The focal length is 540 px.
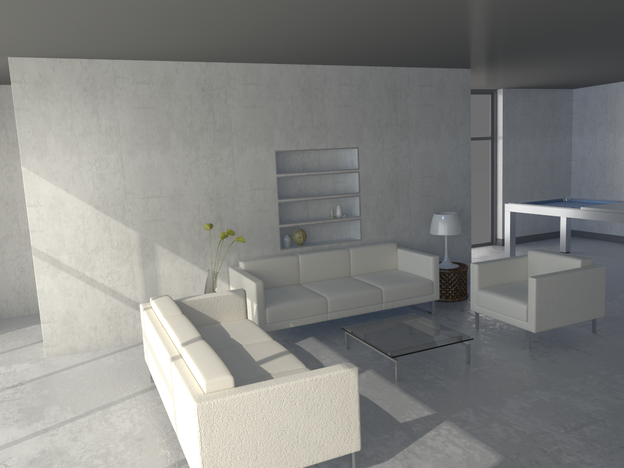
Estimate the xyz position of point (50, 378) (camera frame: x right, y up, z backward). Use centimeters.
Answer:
(-203, -112, -420)

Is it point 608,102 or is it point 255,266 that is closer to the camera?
point 255,266

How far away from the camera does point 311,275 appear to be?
535 cm

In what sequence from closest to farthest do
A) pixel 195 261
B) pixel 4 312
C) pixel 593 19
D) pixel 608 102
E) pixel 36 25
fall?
pixel 36 25 → pixel 593 19 → pixel 195 261 → pixel 4 312 → pixel 608 102

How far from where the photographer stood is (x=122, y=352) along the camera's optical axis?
4693mm

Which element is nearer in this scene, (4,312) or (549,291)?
(549,291)

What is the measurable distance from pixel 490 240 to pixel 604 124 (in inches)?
100

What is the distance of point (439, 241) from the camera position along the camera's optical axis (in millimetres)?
6243

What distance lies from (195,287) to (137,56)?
211 cm

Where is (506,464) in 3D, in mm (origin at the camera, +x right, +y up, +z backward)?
(1002, -1184, -2781)

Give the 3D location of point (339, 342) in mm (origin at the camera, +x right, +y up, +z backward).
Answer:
(235, -939, -4690)

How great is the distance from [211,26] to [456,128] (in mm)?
3457

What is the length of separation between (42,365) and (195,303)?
4.98 feet

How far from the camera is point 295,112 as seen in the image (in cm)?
534

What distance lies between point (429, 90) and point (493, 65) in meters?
0.76

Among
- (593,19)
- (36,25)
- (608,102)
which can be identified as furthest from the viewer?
(608,102)

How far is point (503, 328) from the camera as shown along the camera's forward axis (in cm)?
483

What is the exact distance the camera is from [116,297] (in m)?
4.84

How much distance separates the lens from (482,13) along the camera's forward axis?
142 inches

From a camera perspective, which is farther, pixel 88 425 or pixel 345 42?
pixel 345 42

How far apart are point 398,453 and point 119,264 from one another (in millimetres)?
3029

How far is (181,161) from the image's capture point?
494 cm

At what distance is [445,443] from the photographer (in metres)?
3.00
